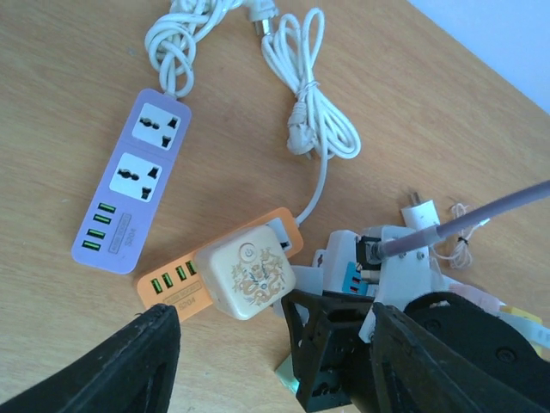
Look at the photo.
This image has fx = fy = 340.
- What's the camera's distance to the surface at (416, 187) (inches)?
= 18.5
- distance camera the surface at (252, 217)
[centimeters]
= 35.4
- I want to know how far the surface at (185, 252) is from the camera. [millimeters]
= 317
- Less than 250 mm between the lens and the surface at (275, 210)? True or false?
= False.
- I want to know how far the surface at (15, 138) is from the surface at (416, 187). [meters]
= 0.458
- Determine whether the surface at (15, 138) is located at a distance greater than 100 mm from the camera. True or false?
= True.
